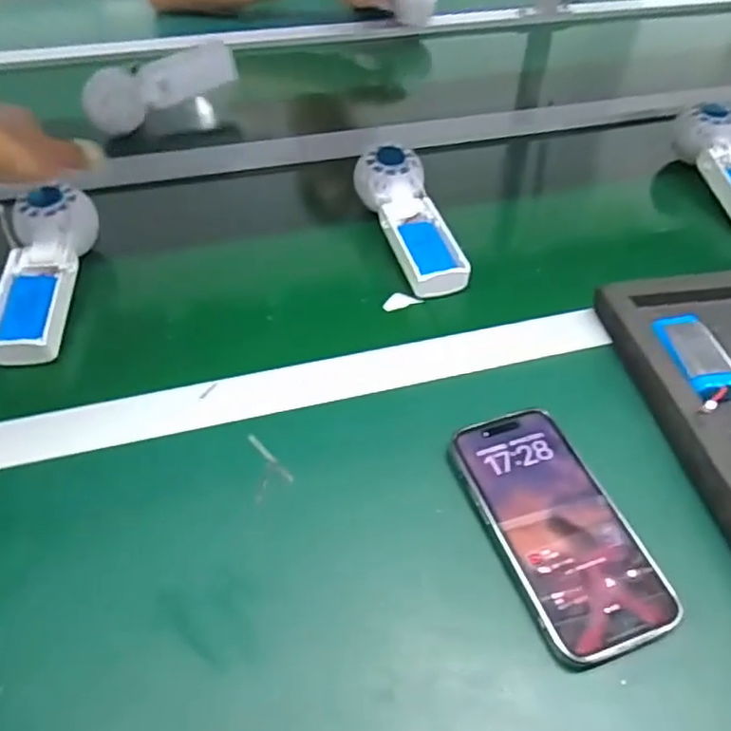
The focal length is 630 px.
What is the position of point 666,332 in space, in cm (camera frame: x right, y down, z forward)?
(21.3, -2.3, 44.5)

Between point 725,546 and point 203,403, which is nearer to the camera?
point 725,546

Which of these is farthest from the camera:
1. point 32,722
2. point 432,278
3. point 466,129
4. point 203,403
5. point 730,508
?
point 466,129

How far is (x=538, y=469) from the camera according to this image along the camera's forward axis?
387 millimetres

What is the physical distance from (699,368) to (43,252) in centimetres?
49.5

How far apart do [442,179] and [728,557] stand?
2.979 ft

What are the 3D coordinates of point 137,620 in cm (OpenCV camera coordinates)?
(-12.3, 13.7, 33.9)

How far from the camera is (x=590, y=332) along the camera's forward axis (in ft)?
1.579

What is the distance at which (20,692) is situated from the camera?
1.008ft

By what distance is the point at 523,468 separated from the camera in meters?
0.388

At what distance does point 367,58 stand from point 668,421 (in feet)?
2.688

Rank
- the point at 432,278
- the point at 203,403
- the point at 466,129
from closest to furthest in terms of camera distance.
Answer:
the point at 203,403 → the point at 432,278 → the point at 466,129

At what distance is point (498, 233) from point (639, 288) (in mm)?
772

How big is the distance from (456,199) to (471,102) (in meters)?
0.174

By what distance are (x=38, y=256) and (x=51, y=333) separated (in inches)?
3.31

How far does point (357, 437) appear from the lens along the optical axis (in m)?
0.420

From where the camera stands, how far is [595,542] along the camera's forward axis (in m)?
0.355

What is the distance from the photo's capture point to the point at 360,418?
427 millimetres

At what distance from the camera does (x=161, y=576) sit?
1.154 ft

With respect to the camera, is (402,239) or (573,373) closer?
(573,373)

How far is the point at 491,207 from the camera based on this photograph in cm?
118.6

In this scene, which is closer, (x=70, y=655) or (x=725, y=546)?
(x=70, y=655)

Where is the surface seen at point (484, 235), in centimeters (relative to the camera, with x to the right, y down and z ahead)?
(22.8, -24.8, 120.8)
